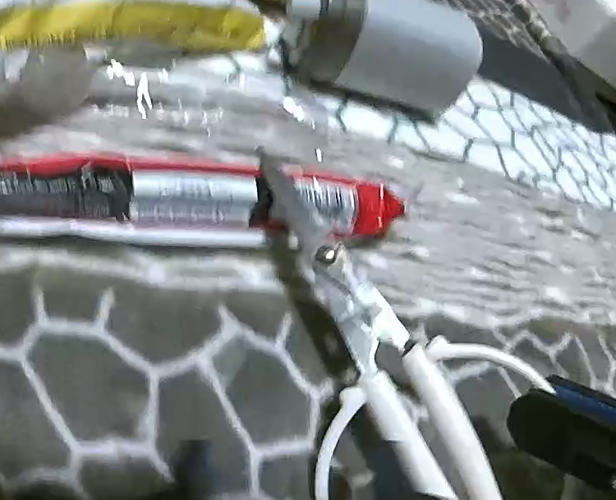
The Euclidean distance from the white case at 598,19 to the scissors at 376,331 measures 0.42 meters.
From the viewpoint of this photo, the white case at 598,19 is 0.38 meters away.
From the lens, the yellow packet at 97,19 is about 0.15 meters away.
